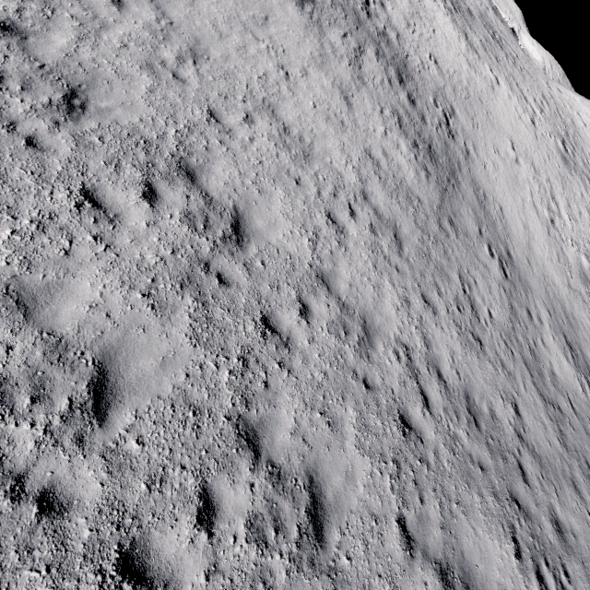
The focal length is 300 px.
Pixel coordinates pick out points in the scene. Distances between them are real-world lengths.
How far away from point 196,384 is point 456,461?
676 centimetres

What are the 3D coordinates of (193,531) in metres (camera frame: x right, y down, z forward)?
(-1.47, 3.42, 4.27)

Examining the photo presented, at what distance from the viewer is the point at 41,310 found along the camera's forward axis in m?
4.43

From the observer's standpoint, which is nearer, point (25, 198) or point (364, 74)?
point (25, 198)

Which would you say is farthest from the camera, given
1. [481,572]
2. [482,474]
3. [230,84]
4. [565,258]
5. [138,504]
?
[565,258]

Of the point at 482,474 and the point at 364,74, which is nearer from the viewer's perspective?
the point at 482,474

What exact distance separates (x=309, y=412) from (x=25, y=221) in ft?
19.6

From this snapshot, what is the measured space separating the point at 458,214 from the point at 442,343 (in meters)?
7.03

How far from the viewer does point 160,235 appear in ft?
19.2

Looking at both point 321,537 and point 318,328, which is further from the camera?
point 318,328

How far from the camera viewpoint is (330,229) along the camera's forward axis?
28.0ft

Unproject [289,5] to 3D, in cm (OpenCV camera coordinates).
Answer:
(-24, -1144, 1168)

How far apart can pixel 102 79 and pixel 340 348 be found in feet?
26.6

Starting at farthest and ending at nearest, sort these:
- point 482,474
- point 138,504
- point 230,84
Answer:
point 230,84, point 482,474, point 138,504

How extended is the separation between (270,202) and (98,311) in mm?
4732

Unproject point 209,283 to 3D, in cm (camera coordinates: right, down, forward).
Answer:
(-173, -23, 597)

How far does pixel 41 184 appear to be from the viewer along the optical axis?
513 cm

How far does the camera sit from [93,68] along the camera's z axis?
6566 mm

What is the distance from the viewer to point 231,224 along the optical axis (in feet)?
22.5

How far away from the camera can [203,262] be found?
6.09 meters

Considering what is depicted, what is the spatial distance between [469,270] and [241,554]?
1189 centimetres

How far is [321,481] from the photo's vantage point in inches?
216

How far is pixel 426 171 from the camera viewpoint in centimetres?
1294
